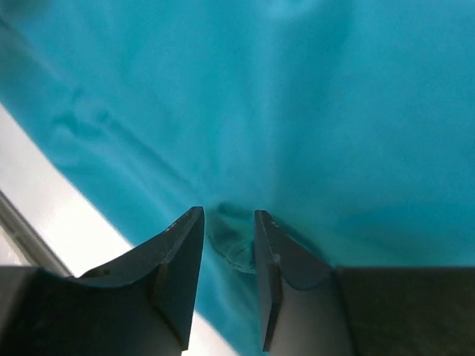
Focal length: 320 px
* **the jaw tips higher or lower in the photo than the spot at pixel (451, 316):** Higher.
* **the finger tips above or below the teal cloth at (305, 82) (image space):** Below.
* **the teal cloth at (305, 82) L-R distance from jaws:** Right: 3.7 cm.
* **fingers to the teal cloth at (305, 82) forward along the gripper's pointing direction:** 5.3 cm.
